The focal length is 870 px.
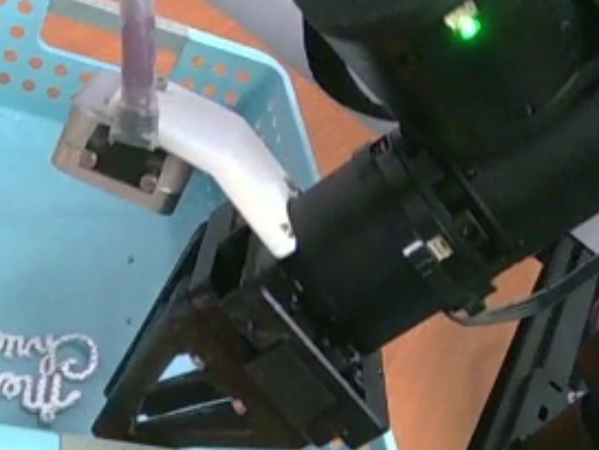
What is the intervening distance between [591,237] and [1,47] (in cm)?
52.2

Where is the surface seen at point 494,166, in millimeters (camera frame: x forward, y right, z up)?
(243, 53, 16)

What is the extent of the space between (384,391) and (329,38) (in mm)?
119

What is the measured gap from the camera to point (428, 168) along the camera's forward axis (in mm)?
252

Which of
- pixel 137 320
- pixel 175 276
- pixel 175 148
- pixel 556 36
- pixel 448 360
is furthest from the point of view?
pixel 448 360

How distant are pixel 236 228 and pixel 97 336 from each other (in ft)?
0.561

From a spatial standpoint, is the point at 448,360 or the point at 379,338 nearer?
the point at 379,338

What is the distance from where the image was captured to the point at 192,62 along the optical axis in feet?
1.695

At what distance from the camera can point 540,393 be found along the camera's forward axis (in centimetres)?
57.2

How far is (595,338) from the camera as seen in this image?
0.456m

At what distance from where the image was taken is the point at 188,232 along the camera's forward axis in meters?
0.516

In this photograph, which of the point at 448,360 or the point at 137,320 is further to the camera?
the point at 448,360

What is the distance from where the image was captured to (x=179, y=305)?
267mm

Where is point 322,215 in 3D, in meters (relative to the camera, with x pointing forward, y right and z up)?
(0.267, 0.007, 0.003)

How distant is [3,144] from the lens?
1.605 feet

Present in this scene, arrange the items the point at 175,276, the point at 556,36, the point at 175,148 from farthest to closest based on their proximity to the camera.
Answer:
1. the point at 175,276
2. the point at 175,148
3. the point at 556,36

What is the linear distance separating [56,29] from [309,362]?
41.0 cm

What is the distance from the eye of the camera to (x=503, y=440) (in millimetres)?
524

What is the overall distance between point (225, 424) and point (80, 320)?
0.533 ft

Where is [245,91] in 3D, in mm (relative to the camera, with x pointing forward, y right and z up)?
(536, -34, 81)

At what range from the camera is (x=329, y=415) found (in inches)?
9.91

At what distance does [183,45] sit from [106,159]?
0.270m

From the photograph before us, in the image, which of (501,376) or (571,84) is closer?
(571,84)
